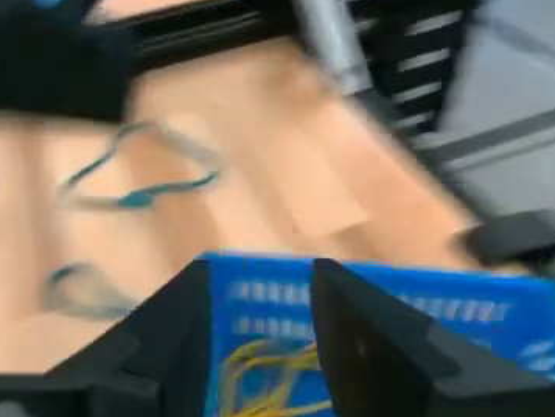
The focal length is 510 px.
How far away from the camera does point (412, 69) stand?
57.3 centimetres

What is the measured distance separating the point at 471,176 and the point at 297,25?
1238 mm

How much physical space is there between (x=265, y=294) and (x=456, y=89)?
0.477m

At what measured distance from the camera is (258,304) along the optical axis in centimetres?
23.9

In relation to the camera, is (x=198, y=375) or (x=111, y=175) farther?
(x=111, y=175)

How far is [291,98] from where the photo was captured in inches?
16.15

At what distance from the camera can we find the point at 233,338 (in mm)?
247

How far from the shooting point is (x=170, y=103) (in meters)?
0.407

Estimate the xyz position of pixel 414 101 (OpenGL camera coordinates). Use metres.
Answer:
(0.158, 0.125, -0.606)

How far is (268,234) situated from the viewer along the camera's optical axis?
1.013 feet

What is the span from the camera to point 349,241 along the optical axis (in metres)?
0.305

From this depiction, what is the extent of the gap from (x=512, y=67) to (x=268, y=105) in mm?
1874

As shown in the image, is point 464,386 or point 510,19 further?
point 510,19

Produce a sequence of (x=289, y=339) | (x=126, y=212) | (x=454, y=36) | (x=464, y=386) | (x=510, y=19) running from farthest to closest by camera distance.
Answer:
1. (x=510, y=19)
2. (x=454, y=36)
3. (x=126, y=212)
4. (x=289, y=339)
5. (x=464, y=386)

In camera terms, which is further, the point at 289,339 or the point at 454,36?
the point at 454,36

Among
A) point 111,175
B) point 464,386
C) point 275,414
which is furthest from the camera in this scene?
point 111,175

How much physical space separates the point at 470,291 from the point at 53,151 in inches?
11.79

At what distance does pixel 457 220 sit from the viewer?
0.317 m

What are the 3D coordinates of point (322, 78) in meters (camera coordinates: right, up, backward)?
(0.037, 0.110, -0.430)

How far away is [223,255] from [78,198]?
15.7cm

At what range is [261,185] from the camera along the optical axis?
339 mm

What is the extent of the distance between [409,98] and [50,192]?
423 mm

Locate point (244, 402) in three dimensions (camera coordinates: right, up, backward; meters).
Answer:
(-0.015, -0.087, -0.229)
